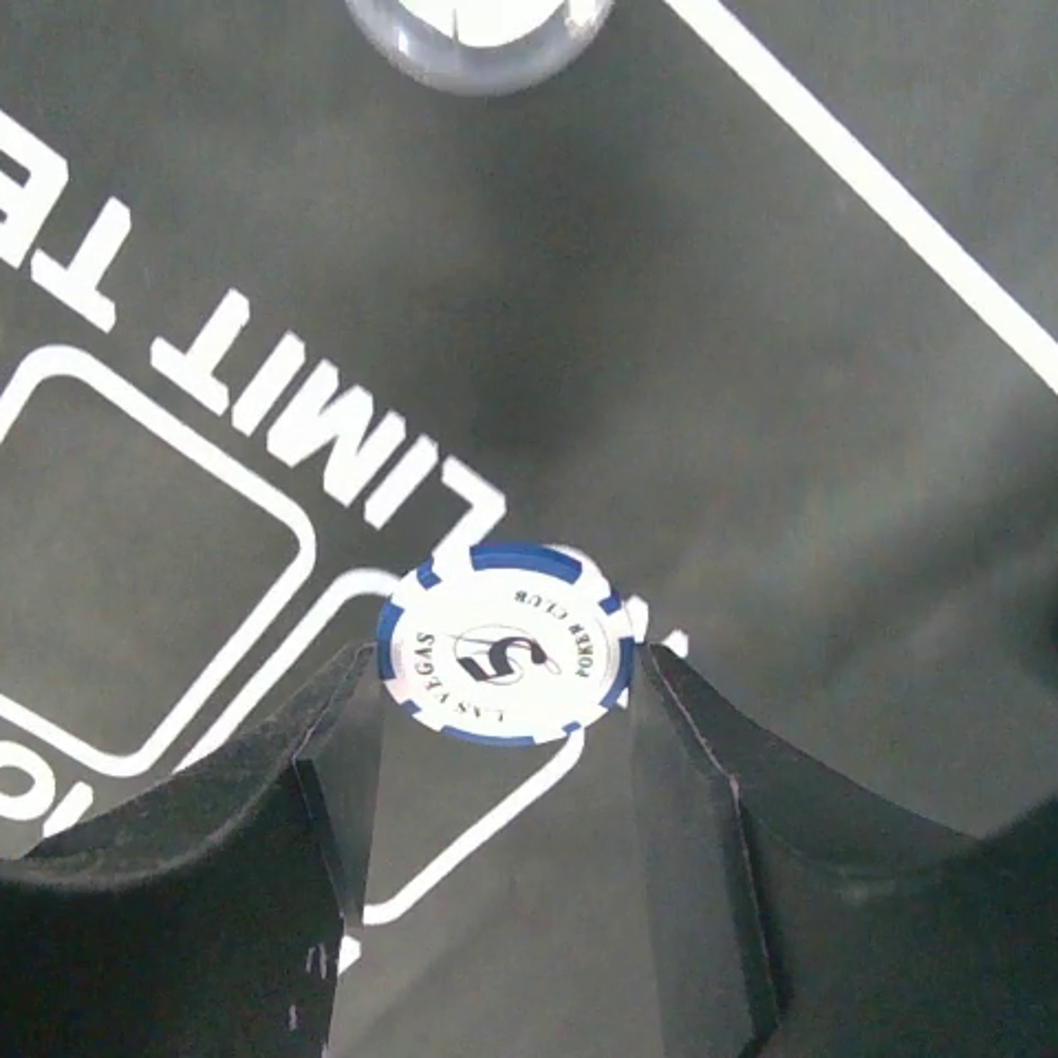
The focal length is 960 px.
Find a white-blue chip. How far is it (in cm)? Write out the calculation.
Location: (503, 627)
Endpoints: (378, 644), (633, 644)
Size in the image = 633 − 378 = 255 px
Real size ≈ 4.0 cm
Depth = focal length × real size / size in the image = 960 × 4.0 / 255 = 15.1 cm
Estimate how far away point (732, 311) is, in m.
0.185
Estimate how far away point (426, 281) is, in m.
0.184
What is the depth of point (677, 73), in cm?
16.6
